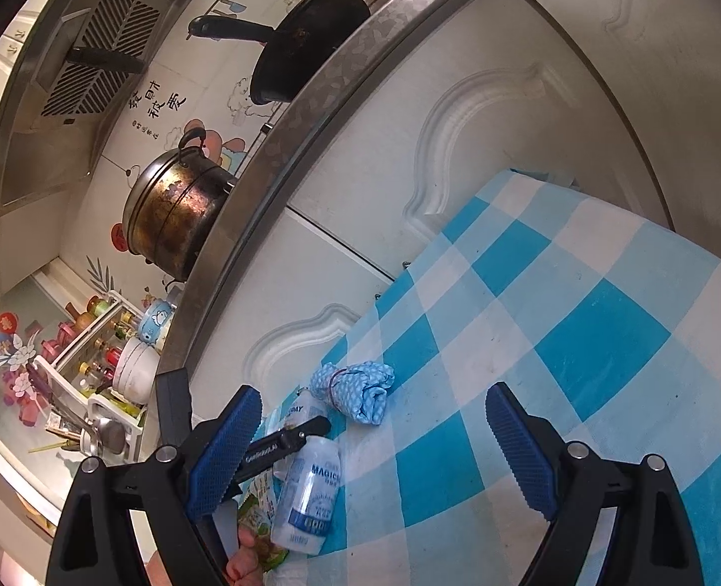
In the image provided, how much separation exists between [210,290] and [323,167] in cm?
19.4

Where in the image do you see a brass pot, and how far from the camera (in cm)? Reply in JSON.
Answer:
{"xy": [174, 218], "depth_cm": 47.9}

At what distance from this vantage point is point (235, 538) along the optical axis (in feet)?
0.53

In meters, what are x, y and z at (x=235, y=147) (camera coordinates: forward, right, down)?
(0.751, -0.353, -0.410)

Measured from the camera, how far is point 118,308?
2.476ft

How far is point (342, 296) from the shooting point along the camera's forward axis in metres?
0.38

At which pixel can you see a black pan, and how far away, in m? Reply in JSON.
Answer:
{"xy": [305, 58], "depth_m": 0.387}

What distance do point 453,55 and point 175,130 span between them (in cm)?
82.7

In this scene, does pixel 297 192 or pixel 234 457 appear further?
pixel 297 192

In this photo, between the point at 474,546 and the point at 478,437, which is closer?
the point at 474,546

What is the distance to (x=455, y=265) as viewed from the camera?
0.873ft

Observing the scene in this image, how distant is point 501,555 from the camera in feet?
0.28

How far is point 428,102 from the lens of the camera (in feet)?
0.92

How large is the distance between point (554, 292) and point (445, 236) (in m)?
0.17

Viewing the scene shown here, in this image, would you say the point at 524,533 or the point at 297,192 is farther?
the point at 297,192

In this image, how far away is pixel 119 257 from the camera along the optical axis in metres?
0.87

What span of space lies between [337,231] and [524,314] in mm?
232

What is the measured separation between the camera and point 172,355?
0.38m

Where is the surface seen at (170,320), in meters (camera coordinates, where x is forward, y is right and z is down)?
(0.629, -0.448, 0.060)
